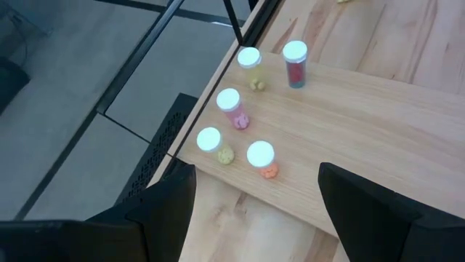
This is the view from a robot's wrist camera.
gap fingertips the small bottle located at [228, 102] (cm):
15.7
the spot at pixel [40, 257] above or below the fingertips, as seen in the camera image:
below
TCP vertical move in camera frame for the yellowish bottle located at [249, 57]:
up
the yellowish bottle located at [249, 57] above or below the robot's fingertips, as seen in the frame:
above
